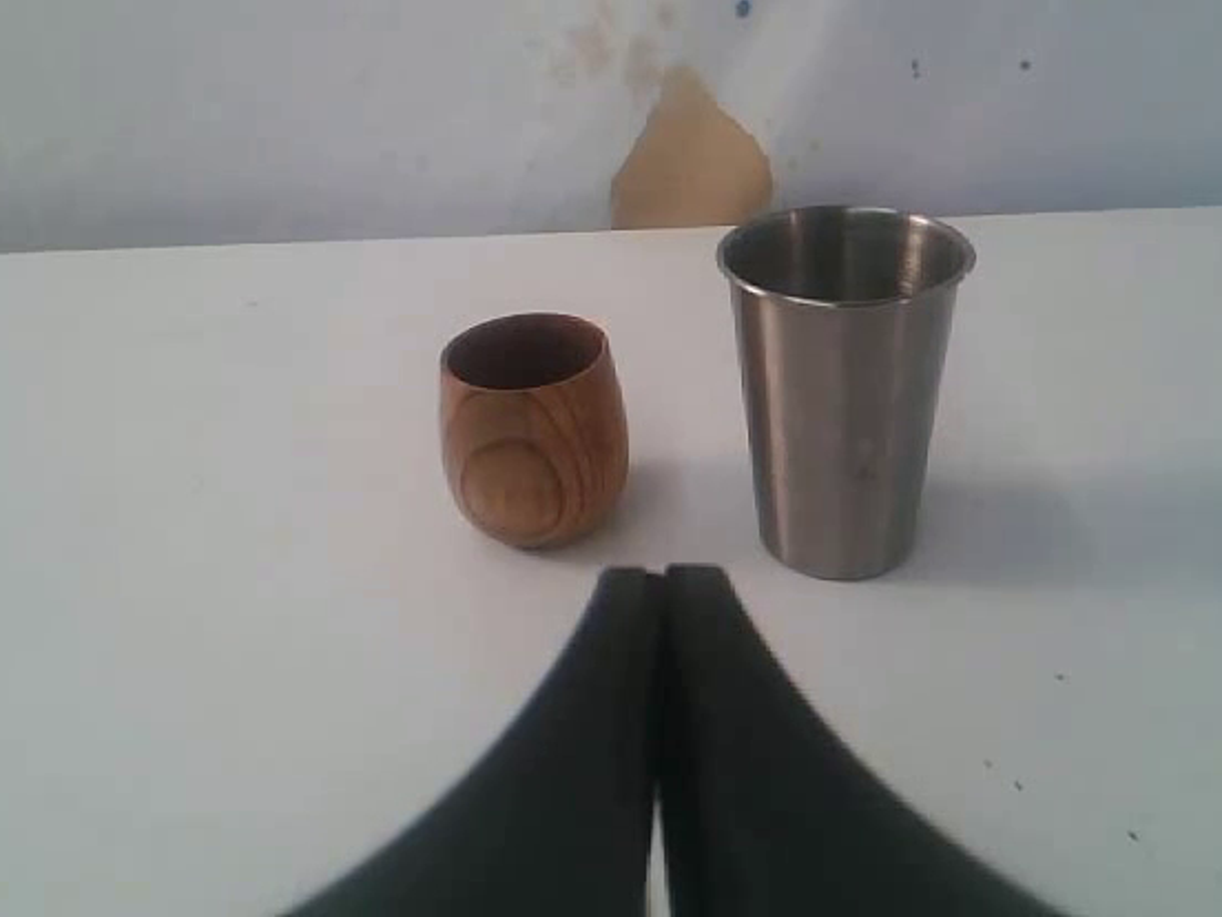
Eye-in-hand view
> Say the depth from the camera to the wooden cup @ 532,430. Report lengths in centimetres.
Approx. 38.1 centimetres.
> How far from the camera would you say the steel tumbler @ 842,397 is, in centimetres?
Approx. 35.5 centimetres.
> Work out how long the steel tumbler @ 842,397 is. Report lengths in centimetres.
Approx. 13.3 centimetres.
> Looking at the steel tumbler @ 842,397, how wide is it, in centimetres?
Approx. 6.9 centimetres.
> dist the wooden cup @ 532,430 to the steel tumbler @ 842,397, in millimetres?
Approx. 108 millimetres.
